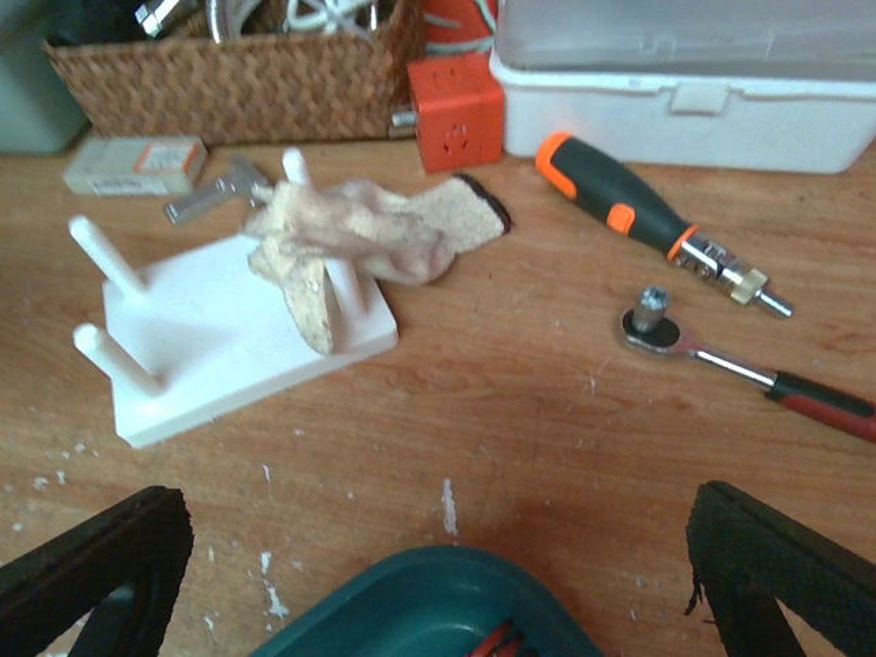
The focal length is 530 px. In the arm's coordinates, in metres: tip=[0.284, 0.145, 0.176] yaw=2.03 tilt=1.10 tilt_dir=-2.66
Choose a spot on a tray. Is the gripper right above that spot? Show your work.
Tray: at (430, 601)
Spot straight below the gripper: (457, 627)
Gap right in the image ≈ -0.011 m
Gap up in the image ≈ 0.008 m
Image right, in the arm's axes = (cos(yaw), sin(yaw)) = (cos(2.03), sin(2.03)) = (-0.443, 0.896)
Image up, in the arm's axes = (-sin(yaw), cos(yaw)) = (-0.896, -0.443)
Move = gap right · image right + gap up · image up = -0.011 · (-0.443, 0.896) + 0.008 · (-0.896, -0.443) = (-0.002, -0.013) m
New position = tip + move = (0.284, 0.145) + (-0.002, -0.013) = (0.282, 0.132) m
Length of the move = √((-0.002)² + (-0.013)²) = 0.013 m
Lined up (within 0.02 m)? 0.013 < 0.02, so yes
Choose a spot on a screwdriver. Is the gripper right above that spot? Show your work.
Screwdriver: at (604, 188)
Spot straight below the gripper: (457, 627)
Gap right in the image ≈ 0.100 m
Gap up in the image ≈ 0.244 m
Image right, in the arm's axes = (cos(yaw), sin(yaw)) = (cos(2.03), sin(2.03)) = (-0.443, 0.896)
Image up, in the arm's axes = (-sin(yaw), cos(yaw)) = (-0.896, -0.443)
Move = gap right · image right + gap up · image up = 0.100 · (-0.443, 0.896) + 0.244 · (-0.896, -0.443) = (-0.263, -0.018) m
New position = tip + move = (0.284, 0.145) + (-0.263, -0.018) = (0.021, 0.127) m
Length of the move = √((-0.263)² + (-0.018)²) = 0.264 m
Lined up (within 0.02 m)? 0.264 ≥ 0.02, so no
